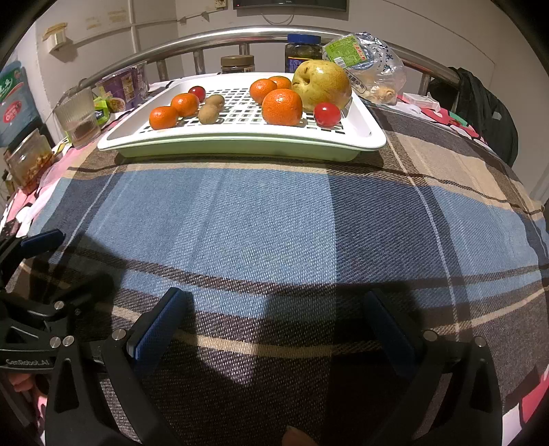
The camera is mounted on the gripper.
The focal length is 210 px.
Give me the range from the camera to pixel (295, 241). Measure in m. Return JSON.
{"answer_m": 0.133}
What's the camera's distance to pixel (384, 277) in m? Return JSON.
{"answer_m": 0.116}
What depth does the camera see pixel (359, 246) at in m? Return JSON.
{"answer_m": 0.130}
